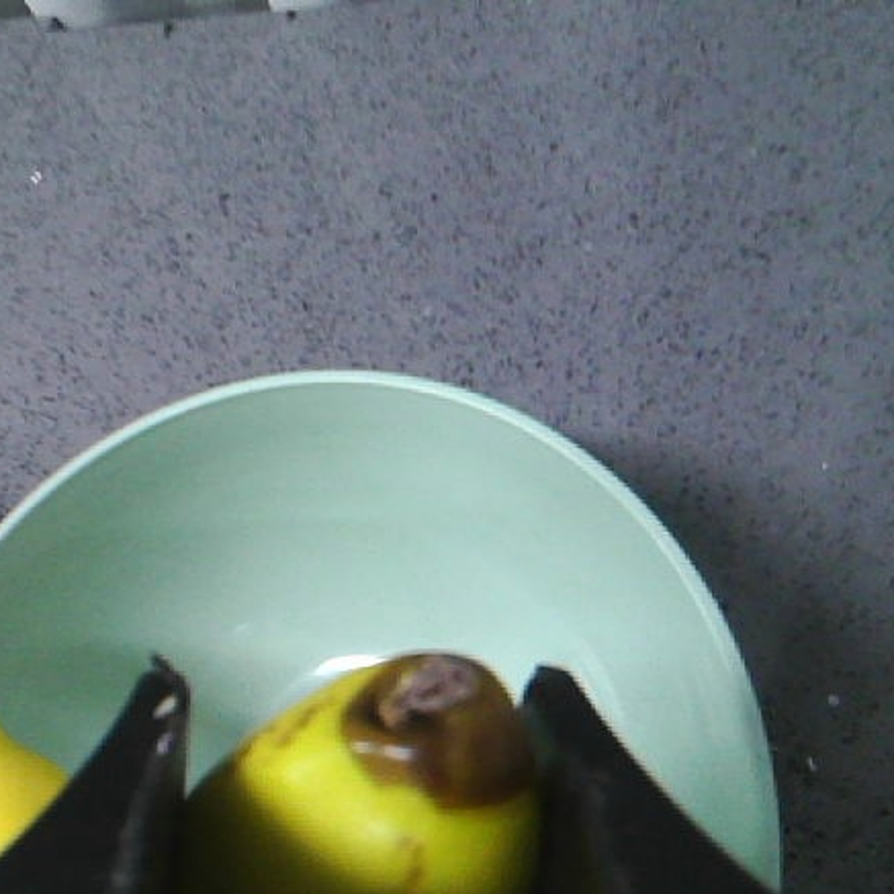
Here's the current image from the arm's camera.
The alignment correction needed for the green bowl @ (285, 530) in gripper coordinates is 10mm left and 48mm down.
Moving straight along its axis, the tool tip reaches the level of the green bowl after 168mm.
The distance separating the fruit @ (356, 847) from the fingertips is 34mm.
